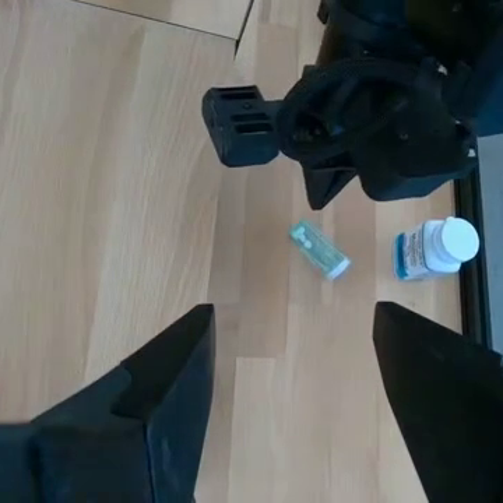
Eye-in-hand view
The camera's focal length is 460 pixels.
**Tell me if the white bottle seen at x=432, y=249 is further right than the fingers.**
yes

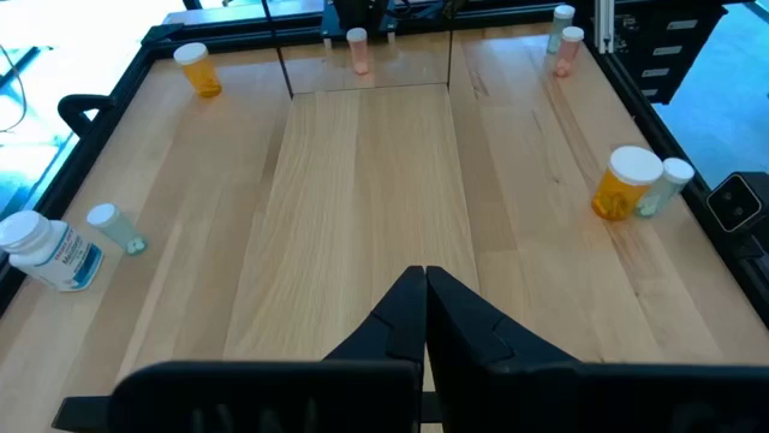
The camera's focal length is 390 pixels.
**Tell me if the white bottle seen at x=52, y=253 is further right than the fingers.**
no

